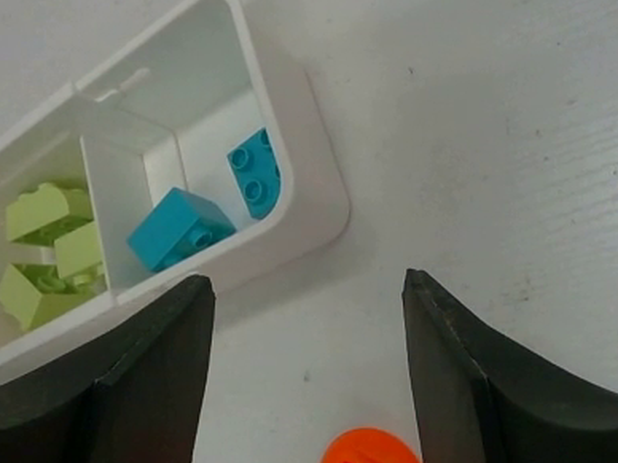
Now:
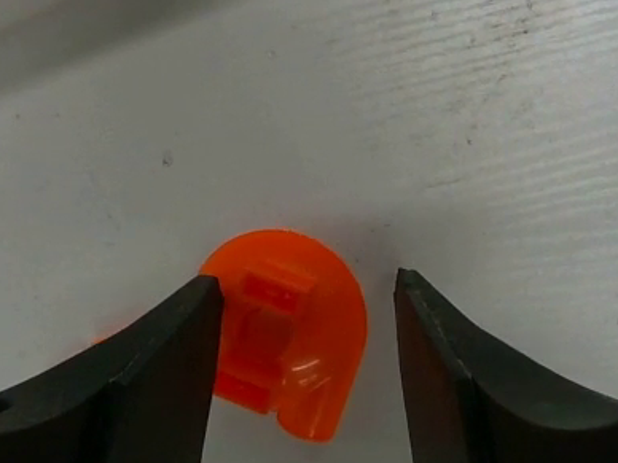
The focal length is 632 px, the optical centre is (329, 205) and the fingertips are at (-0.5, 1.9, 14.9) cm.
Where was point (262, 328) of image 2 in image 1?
out of view
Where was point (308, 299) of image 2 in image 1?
out of view
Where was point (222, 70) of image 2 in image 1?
[339, 320]
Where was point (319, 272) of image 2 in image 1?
[394, 461]
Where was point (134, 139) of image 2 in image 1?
[288, 363]
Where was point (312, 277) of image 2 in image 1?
out of view
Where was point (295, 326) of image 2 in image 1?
out of view
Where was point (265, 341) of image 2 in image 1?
out of view
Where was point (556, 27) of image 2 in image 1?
[546, 296]
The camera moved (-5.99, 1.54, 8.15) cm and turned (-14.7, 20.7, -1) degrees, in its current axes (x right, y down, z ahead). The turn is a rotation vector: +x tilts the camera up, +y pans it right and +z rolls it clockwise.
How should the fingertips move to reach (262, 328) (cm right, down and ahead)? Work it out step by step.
In image 1: out of view, so can't triangulate
Estimated depth: about 14.8 cm
Right of the camera = (x - centre x) * depth / focal length = (262 - 329) * 14.8 / 632 = -1.6 cm
Down from the camera = (y - centre y) * depth / focal length = (328 - 205) * 14.8 / 632 = 2.9 cm
From the fingertips = (right, down, depth) - fingertips = (-1.6, 2.9, 14.8) - (-0.5, 1.9, 14.9) = (-1.1, 1.0, -0.1) cm
Between the fingers? yes
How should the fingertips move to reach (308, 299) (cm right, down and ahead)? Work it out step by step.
In image 1: out of view, so can't triangulate
Estimated depth: about 14.7 cm
Right of the camera = (x - centre x) * depth / focal length = (308 - 329) * 14.7 / 632 = -0.5 cm
Down from the camera = (y - centre y) * depth / focal length = (299 - 205) * 14.7 / 632 = 2.2 cm
From the fingertips = (right, down, depth) - fingertips = (-0.5, 2.2, 14.7) - (-0.5, 1.9, 14.9) = (0.0, 0.3, -0.2) cm
Between the fingers? yes
